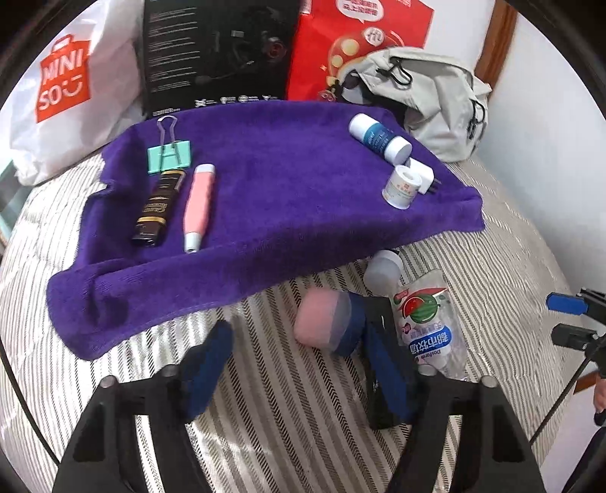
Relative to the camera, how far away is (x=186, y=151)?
18.0 cm

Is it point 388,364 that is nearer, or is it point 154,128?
point 388,364

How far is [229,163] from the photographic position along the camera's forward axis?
19.6 cm

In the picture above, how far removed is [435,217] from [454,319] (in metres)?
0.091

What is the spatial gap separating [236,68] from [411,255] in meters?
0.320

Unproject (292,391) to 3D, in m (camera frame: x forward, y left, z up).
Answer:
(0.111, 0.004, -0.069)

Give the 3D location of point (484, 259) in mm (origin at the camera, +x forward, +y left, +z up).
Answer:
(193, -200, 4)

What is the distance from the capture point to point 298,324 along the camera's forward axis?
0.391 feet

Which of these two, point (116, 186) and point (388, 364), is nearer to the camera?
point (388, 364)

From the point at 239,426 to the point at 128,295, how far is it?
0.088 m

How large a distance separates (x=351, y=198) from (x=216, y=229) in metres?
0.116

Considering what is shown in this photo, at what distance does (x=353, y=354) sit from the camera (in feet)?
0.414

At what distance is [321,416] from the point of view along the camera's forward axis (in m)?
0.104

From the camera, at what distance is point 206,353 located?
3.35 inches

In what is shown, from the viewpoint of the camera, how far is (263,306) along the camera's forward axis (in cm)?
13.5

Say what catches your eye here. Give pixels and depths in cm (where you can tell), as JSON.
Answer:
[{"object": "small white roll", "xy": [399, 187], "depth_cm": 18.3}, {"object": "white charger plug", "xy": [422, 175], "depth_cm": 20.2}, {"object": "white shopping bag", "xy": [71, 87]}, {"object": "mint binder clip", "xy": [169, 154], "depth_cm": 17.4}, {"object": "purple towel", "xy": [265, 181], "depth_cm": 18.8}, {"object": "red bag", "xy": [352, 41]}]

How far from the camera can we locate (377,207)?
0.194 m
